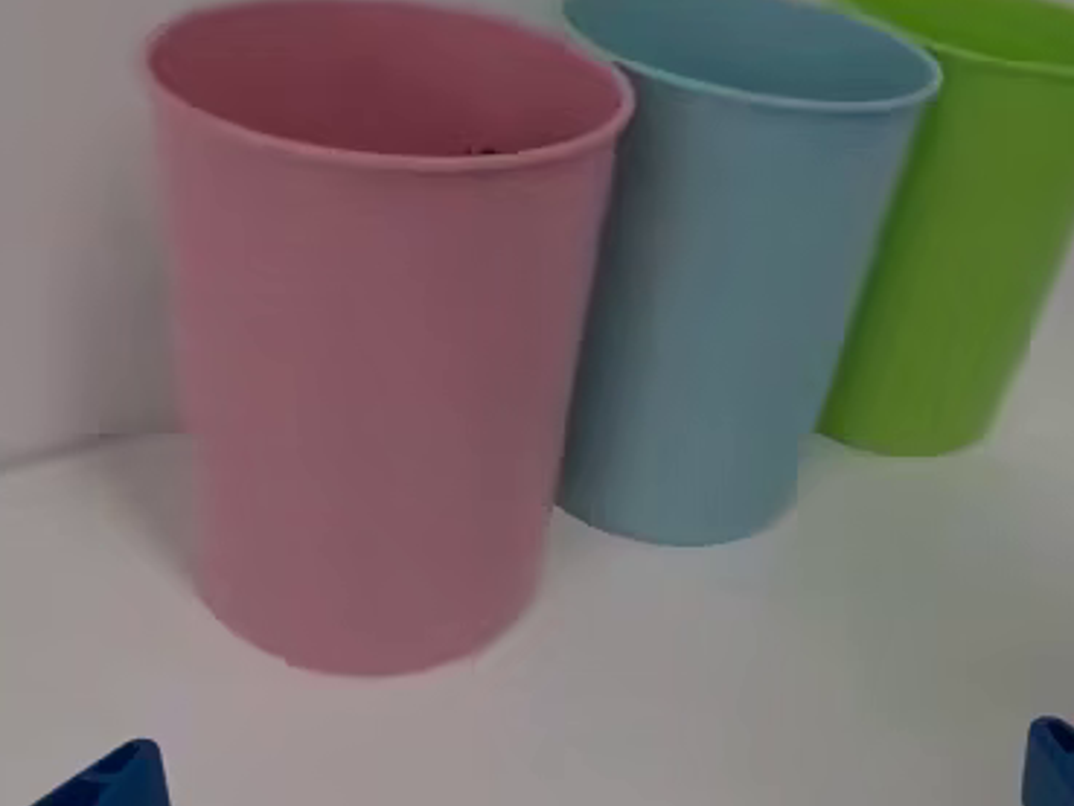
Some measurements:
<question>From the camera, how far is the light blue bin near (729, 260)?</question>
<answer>0.452 meters</answer>
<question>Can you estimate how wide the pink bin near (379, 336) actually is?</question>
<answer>0.140 meters</answer>
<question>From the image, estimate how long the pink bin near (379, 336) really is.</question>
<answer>0.265 meters</answer>
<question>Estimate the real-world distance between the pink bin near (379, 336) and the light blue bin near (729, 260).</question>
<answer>0.156 meters</answer>
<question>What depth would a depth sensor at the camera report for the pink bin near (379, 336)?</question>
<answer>0.359 meters</answer>
